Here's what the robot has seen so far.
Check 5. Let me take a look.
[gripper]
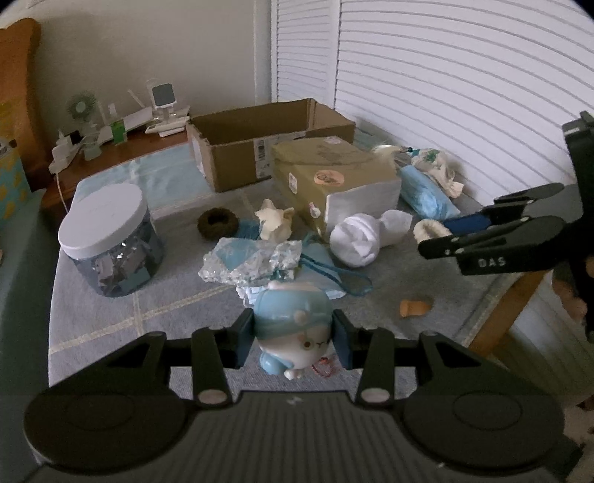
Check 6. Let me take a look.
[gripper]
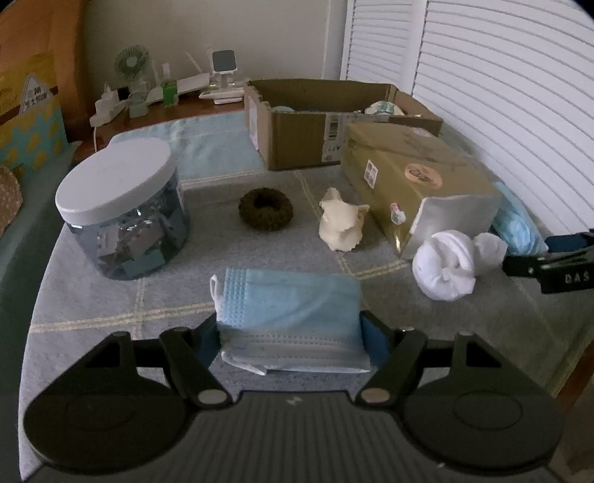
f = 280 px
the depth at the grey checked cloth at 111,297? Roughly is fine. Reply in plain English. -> The grey checked cloth at 111,297 sits about 17 centimetres away.
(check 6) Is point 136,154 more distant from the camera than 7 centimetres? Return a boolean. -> True
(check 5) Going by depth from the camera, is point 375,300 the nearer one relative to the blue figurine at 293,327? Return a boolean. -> False
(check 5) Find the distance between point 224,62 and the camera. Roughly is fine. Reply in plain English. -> It's roughly 83 centimetres from the lens.
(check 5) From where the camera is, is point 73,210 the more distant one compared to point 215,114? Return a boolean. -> False
